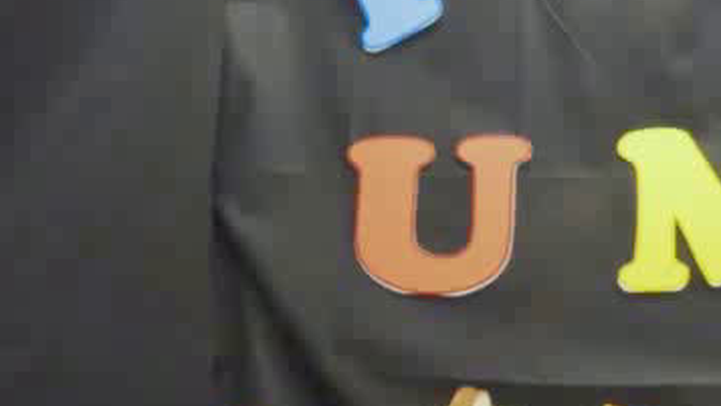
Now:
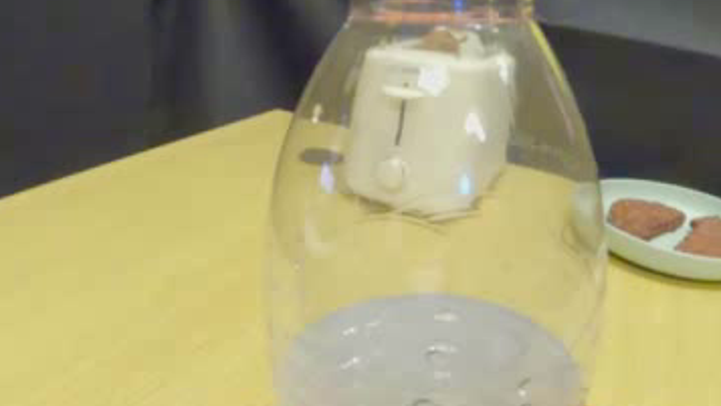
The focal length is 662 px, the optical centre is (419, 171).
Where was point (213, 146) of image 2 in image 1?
out of view
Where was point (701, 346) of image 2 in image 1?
out of view
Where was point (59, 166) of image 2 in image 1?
out of view
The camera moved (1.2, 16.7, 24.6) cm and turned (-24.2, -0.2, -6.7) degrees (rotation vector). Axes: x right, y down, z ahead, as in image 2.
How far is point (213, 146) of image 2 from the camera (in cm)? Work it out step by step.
In image 1: out of view, so can't triangulate
Depth by eye ~ 64.4 cm
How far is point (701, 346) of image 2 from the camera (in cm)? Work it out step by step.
In image 1: out of view, so can't triangulate
Depth by eye ~ 39.2 cm
